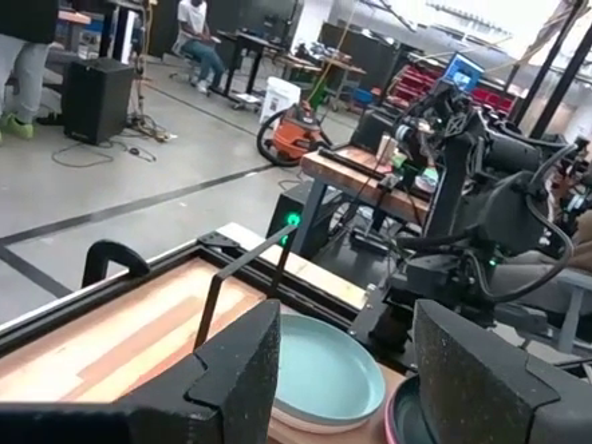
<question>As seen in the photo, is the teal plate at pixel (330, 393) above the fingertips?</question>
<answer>no</answer>
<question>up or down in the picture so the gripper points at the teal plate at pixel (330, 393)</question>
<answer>down</answer>
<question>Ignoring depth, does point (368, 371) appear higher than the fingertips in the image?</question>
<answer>no</answer>
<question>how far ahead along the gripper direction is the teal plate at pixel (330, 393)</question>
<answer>about 12.9 inches</answer>
